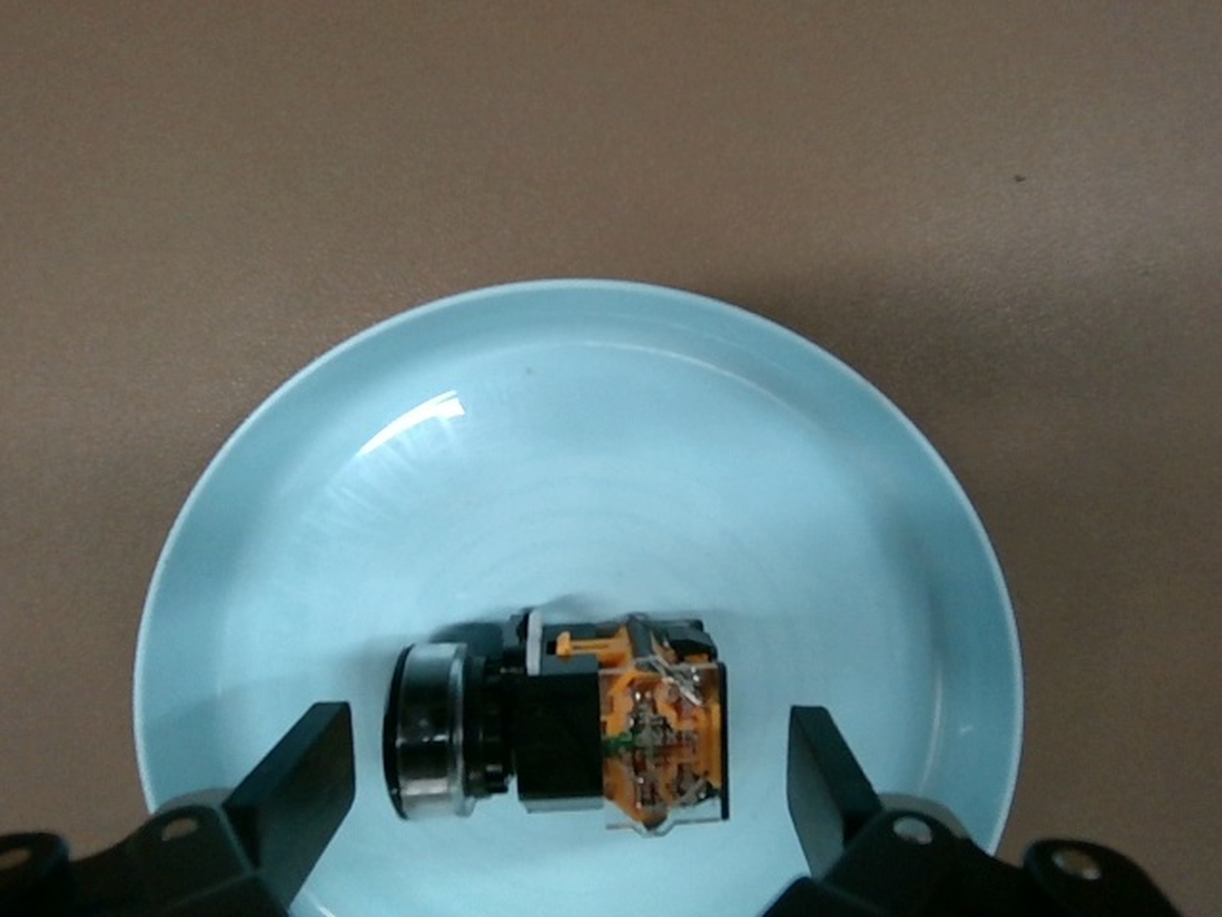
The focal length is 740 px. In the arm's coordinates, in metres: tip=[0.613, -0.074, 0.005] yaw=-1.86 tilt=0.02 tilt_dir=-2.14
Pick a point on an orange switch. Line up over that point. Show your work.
Orange switch: pixel (573, 734)
Going straight down, the gripper lands at: (570, 746)
Gap right in the picture ≈ 0.003 m
Gap up in the picture ≈ 0.012 m
Picture right, in the arm's axes = (cos(yaw), sin(yaw)) = (cos(-1.86), sin(-1.86)) = (-0.285, -0.958)
Picture up, in the arm's axes = (-sin(yaw), cos(yaw)) = (0.958, -0.285)
Move = gap right * picture right + gap up * picture up = 0.003 * (-0.285, -0.958) + 0.012 * (0.958, -0.285) = (0.011, -0.006) m
Goal = tip + move = (0.613, -0.074) + (0.011, -0.006) = (0.624, -0.080) m
Distance to move = sqrt(0.011^2 + (-0.006)^2) = 0.013 m
Lined up before moving (within 0.02 m)? 0.013 < 0.02, so yes
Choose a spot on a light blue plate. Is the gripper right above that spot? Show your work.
Light blue plate: pixel (573, 327)
Going straight down, the gripper lands at: (570, 746)
Gap right in the picture ≈ 0.003 m
Gap up in the picture ≈ 0.091 m
Picture right, in the arm's axes = (cos(yaw), sin(yaw)) = (cos(-1.86), sin(-1.86)) = (-0.285, -0.958)
Picture up, in the arm's axes = (-sin(yaw), cos(yaw)) = (0.958, -0.285)
Move = gap right * picture right + gap up * picture up = 0.003 * (-0.285, -0.958) + 0.091 * (0.958, -0.285) = (0.086, -0.029) m
Goal = tip + move = (0.613, -0.074) + (0.086, -0.029) = (0.699, -0.103) m
Distance to move = sqrt(0.086^2 + (-0.029)^2) = 0.091 m
Lined up (within 0.02 m)? 0.091 >= 0.02, so no
